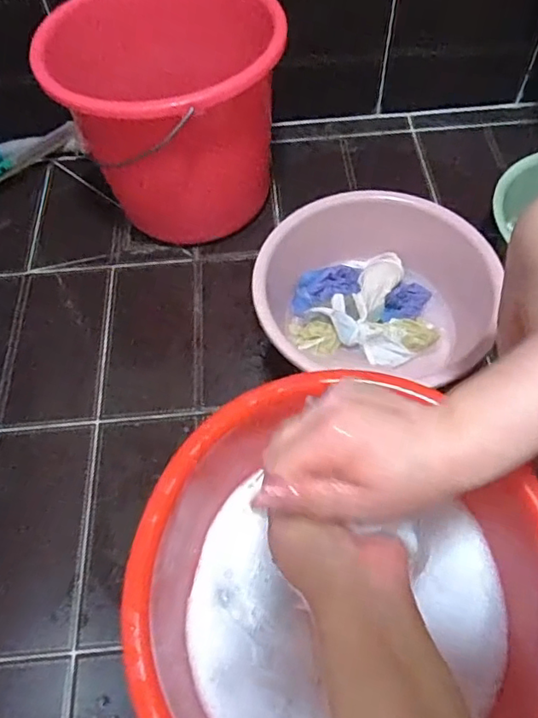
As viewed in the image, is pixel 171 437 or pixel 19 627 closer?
pixel 19 627

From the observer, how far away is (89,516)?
76.7cm

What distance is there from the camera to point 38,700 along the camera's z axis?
0.735 meters

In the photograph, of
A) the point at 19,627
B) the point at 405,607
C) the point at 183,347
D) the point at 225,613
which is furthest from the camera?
the point at 183,347

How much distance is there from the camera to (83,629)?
703 mm

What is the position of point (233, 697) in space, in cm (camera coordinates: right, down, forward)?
(-3.1, 29.8, 49.6)

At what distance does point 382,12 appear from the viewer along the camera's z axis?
1.019 metres

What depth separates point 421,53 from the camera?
1069mm

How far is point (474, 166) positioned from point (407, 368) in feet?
1.753

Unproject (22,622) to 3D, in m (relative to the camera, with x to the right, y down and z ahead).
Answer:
(-0.304, 0.325, 0.698)

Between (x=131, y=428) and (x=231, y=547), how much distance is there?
1.008 ft

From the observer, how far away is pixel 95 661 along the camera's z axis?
0.686 meters

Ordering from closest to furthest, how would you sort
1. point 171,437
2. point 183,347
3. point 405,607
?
point 405,607
point 171,437
point 183,347

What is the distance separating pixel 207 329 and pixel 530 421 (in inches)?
26.83

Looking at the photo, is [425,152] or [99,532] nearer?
[99,532]

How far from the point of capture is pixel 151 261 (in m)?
0.993

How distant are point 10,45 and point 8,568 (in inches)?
36.88

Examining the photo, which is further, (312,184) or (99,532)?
(312,184)

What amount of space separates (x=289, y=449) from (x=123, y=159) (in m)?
0.642

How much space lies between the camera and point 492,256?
2.629 ft

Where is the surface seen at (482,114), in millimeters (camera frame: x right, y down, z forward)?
(462, -530, 1159)

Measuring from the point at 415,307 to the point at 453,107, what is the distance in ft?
1.874

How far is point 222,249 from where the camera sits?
100.3cm
